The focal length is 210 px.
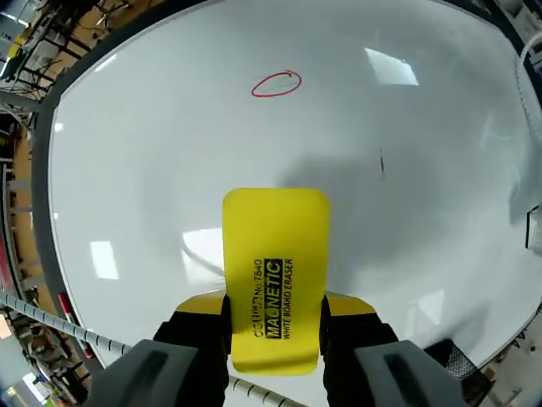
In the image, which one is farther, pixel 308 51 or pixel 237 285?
pixel 308 51

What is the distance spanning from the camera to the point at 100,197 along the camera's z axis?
18.3 cm

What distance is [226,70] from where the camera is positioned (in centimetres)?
16.1

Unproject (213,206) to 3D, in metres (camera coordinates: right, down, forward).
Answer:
(-0.046, 0.002, 0.166)

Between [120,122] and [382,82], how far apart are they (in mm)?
263

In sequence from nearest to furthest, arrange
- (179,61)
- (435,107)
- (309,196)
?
(309,196), (435,107), (179,61)

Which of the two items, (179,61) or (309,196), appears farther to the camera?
(179,61)

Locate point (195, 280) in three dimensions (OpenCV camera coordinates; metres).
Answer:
(-0.067, 0.067, 0.171)

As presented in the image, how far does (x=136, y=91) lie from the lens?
0.570ft

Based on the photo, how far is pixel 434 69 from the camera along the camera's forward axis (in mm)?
136

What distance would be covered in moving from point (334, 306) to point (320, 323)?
0.01m

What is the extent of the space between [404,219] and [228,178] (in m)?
0.15

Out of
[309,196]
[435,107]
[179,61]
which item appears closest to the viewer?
[309,196]

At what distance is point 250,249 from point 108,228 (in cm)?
19.4

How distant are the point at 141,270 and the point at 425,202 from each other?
27.0cm

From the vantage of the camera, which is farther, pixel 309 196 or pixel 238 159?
pixel 238 159

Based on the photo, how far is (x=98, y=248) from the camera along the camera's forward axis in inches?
7.33

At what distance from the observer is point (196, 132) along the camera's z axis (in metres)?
0.17

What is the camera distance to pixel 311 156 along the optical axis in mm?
156

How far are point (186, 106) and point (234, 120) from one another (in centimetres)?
5.1

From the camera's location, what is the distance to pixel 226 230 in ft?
0.29

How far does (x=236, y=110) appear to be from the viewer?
16.1cm

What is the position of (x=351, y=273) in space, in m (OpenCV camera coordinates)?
(0.064, 0.056, 0.155)
